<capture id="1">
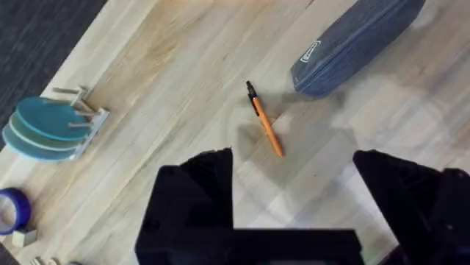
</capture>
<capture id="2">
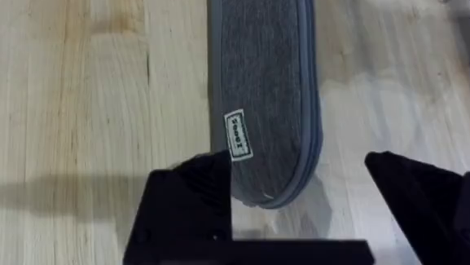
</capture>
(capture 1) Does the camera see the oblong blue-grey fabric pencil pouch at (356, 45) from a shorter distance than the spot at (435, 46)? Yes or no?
Yes.
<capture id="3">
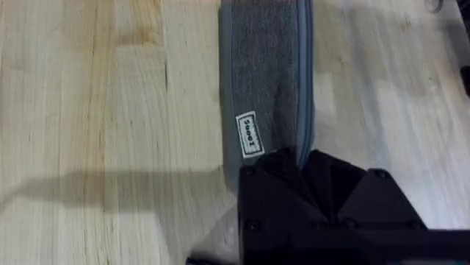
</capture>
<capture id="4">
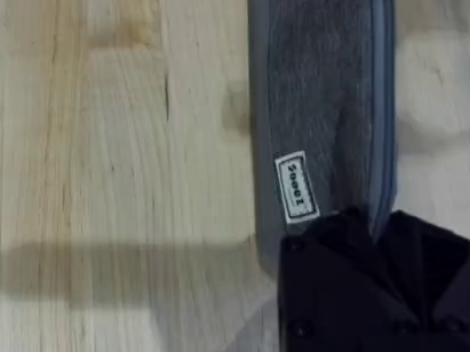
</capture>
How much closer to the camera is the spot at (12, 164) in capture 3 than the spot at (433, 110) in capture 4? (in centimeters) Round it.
9 centimeters.
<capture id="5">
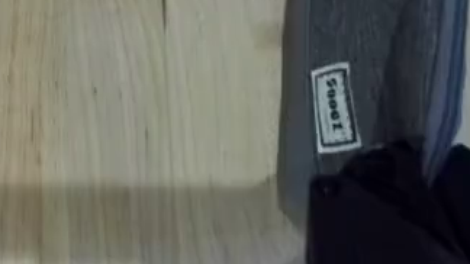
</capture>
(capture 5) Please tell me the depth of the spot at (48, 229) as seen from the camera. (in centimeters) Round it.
24 centimeters.
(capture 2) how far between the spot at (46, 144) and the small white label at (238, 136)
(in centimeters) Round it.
15 centimeters.
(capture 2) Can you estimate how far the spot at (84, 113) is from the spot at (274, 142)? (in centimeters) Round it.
15 centimeters.
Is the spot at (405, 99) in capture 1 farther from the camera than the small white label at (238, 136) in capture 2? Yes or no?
Yes.
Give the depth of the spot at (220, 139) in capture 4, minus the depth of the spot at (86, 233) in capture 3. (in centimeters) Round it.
5 centimeters.
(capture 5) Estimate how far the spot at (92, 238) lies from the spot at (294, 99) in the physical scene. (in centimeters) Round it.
11 centimeters.
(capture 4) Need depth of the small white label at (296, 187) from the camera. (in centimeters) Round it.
23 centimeters.
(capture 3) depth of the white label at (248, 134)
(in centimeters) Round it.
23 centimeters.
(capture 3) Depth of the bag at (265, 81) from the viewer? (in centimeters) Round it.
22 centimeters.
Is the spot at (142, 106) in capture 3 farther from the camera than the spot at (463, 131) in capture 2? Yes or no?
No.
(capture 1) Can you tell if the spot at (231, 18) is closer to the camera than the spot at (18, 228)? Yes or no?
Yes.
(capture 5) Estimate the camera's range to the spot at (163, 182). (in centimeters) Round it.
25 centimeters.
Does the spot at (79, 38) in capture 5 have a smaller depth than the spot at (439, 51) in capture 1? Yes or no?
Yes.
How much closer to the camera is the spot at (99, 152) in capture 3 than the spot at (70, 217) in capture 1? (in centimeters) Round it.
33 centimeters.
